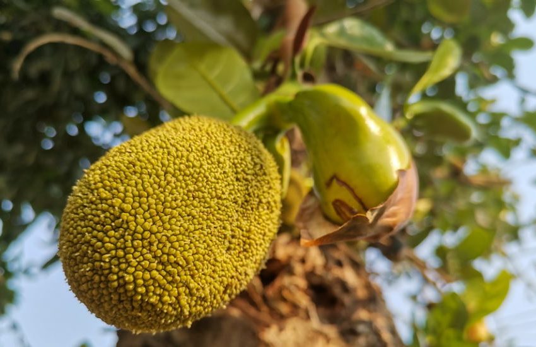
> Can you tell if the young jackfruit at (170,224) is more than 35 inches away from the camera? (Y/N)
N
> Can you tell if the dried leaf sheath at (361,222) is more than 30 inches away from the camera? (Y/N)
N
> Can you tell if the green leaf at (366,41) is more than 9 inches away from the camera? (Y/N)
Y
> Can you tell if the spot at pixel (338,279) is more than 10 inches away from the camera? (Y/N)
Y
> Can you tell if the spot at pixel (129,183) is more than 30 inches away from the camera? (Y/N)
N
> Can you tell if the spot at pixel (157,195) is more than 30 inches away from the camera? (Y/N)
N
